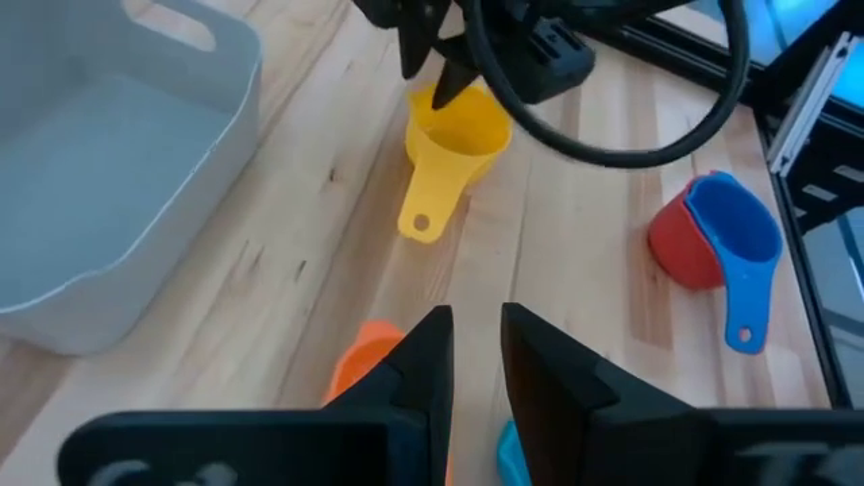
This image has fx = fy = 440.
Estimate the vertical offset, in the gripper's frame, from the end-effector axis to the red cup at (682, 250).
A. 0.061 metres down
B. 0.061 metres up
A.
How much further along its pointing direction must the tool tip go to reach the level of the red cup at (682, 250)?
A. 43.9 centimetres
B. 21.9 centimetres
B.
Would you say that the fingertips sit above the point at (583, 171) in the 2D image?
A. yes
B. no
B.
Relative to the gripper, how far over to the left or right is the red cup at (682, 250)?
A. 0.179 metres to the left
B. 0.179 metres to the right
B.
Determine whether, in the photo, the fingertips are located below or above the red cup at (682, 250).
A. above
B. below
B.
